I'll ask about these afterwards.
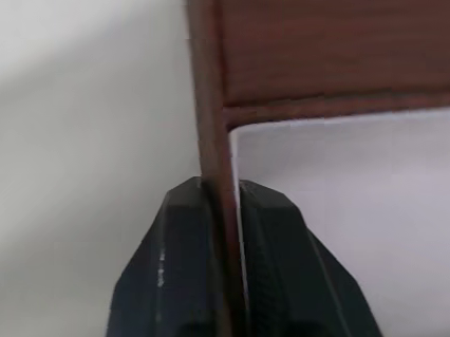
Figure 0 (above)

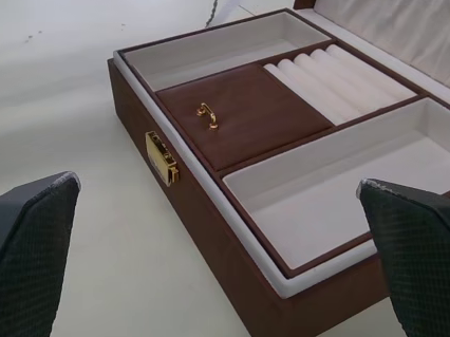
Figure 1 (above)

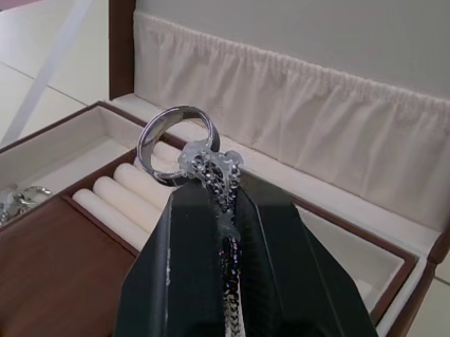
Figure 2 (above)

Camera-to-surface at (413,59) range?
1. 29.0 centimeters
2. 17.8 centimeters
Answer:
2
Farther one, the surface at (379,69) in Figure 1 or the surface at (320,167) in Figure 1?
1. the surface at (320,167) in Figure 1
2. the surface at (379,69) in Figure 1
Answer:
2
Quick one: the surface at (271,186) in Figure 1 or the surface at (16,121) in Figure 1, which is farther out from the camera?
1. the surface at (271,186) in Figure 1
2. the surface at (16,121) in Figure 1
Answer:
2
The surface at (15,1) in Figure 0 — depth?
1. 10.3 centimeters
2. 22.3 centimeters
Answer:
1
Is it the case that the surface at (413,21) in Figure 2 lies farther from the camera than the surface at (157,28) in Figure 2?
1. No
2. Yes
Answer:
1
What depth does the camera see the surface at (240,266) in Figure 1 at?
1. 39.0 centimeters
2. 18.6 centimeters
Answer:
2
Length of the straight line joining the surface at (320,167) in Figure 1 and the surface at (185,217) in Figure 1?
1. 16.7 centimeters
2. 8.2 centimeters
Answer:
2
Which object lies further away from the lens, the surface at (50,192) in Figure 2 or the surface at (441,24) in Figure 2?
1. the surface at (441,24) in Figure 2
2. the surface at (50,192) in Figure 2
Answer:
2
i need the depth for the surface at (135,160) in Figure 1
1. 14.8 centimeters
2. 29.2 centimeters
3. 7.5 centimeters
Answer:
2
